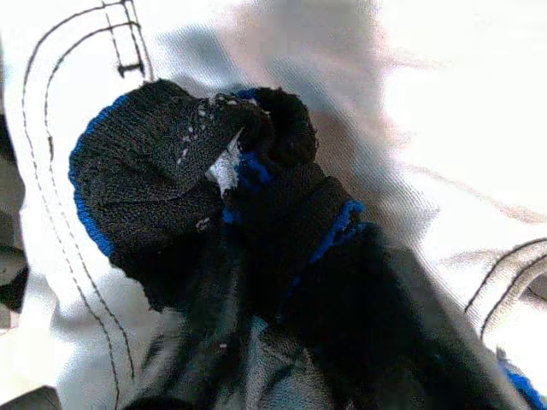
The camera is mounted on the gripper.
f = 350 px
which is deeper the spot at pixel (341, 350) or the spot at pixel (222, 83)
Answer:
The spot at pixel (222, 83) is the farther one.
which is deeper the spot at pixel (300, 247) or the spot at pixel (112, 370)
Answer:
The spot at pixel (112, 370) is the farther one.
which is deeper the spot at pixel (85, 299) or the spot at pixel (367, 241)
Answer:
The spot at pixel (85, 299) is the farther one.
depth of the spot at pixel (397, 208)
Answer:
Looks like 0.097m.
